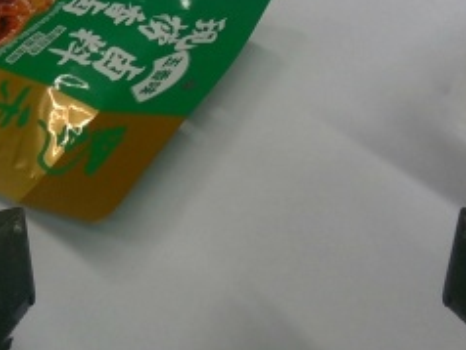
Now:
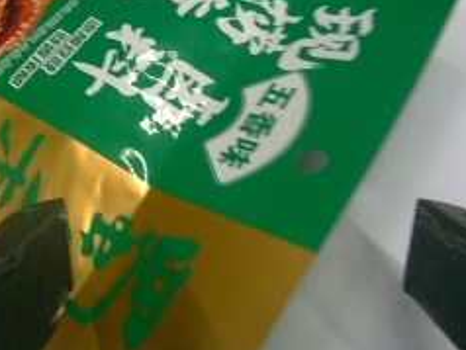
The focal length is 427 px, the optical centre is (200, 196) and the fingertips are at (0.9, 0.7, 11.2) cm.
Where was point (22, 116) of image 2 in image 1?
[15, 77]
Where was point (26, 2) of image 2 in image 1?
[13, 19]
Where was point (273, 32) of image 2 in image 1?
[172, 33]
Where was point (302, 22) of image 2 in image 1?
[188, 27]
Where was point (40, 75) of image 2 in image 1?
[26, 55]
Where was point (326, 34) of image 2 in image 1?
[200, 32]
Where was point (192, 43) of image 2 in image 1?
[123, 39]
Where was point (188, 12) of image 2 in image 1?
[121, 23]
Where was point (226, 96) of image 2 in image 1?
[144, 65]
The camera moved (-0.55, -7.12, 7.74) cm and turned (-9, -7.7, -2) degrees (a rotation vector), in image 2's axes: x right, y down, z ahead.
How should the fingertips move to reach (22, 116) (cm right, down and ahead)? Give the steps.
In image 1: (15, 77)
Lens distortion: small
Without the rotation = (15, 77) rotated by (9, 7.7, 2) degrees = (77, 3)
Shift in y = 3 - 116 = -113 px
Pixels from centre = 3 - 196 = -193 px
Depth = (focal length * move down - pixels from centre * move ahead) / shift = (427 * (-7.12) - (-193) * 7.74) / (-113) = (-3040.24 - (-1493.82)) / (-113) = -1546.42 / (-113) = 13.7 cm
Right of the camera = (x - centre x) * depth / focal length = (22 - 200) * 13.7 / 427 = -5.7 cm
Down from the camera = (y - centre y) * depth / focal length = (116 - 196) * 13.7 / 427 = -2.6 cm
Offset = (right, down, depth) - fingertips = (-5.7, -2.6, 13.7) - (0.9, 0.7, 11.2) = (-6.6, -3.3, 2.5) cm
Between the fingers? no
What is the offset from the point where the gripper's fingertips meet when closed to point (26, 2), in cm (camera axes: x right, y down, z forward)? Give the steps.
In image 1: (13, 19)
Lens distortion: small
Without the rotation = (13, 19) rotated by (9, 7.7, 2) degrees = (73, -60)
Shift in y = -60 - 2 = -62 px
Pixels from centre = -60 - 196 = -256 px
Depth = (focal length * move down - pixels from centre * move ahead) / shift = (427 * (-7.12) - (-256) * 7.74) / (-62) = (-3040.24 - (-1981.44)) / (-62) = -1058.8 / (-62) = 17.1 cm
Right of the camera = (x - centre x) * depth / focal length = (26 - 200) * 17.1 / 427 = -7.0 cm
Down from the camera = (y - centre y) * depth / focal length = (2 - 196) * 17.1 / 427 = -7.8 cm
Offset = (right, down, depth) - fingertips = (-7.0, -7.8, 17.1) - (0.9, 0.7, 11.2) = (-7.9, -8.5, 5.9) cm
Between the fingers? no
